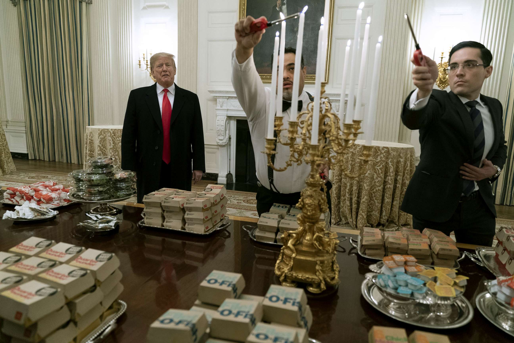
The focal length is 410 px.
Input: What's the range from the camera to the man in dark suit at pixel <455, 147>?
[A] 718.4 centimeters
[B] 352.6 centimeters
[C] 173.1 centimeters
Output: [C]
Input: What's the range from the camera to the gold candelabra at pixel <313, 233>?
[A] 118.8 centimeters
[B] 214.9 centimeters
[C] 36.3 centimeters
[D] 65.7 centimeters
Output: [A]
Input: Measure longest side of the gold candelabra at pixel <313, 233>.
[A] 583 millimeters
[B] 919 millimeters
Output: [A]
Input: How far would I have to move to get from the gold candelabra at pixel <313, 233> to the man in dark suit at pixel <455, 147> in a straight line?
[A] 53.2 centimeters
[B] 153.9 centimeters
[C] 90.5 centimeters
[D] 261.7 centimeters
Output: [C]
